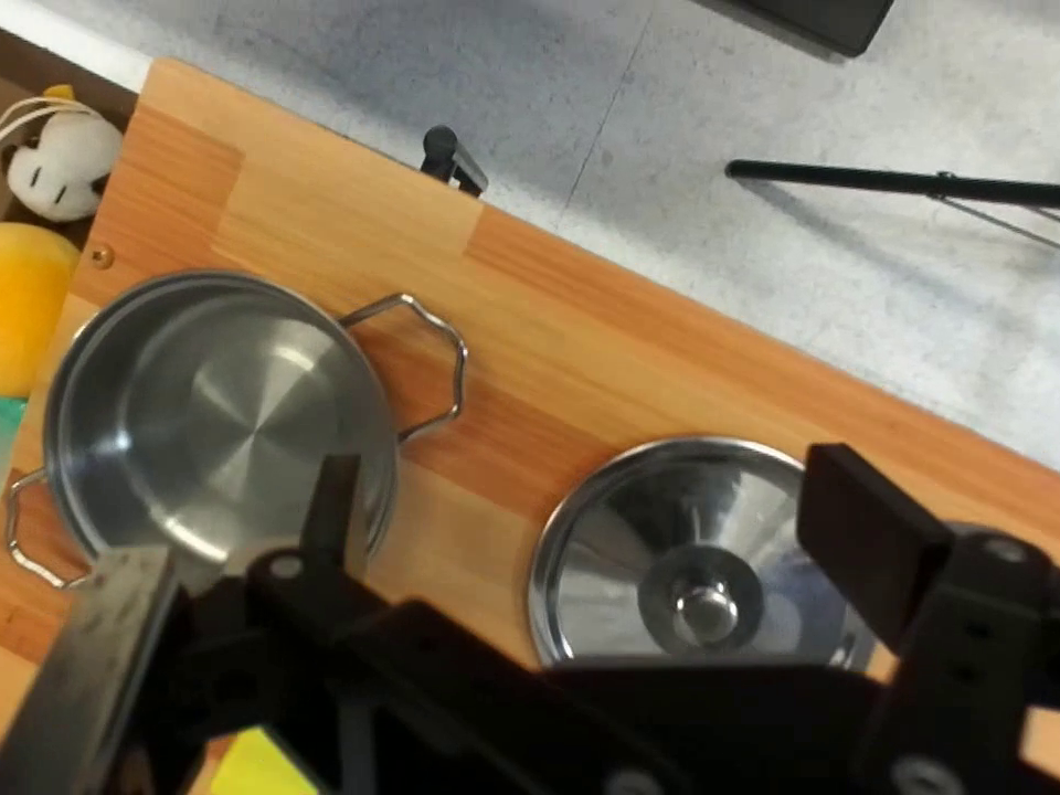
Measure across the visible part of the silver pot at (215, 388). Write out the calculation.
Real span ≈ 10.6 cm
Opposite edges: (44, 427), (418, 434)
Span in the image = sqrt((418 - 44)^2 + (434 - 427)^2) = 374 px
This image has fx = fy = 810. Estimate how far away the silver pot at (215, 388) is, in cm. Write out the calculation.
Distance from the camera = focal length * real span / span in the image = 810 * 10.6 / 374 = 23.0 cm
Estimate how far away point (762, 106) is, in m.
0.76
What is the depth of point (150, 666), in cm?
9.0
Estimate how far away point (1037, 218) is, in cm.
75.6
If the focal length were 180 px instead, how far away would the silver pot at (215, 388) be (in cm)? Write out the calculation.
Distance from the camera = focal length * real span / span in the image = 180 * 10.6 / 374 = 5.1 cm
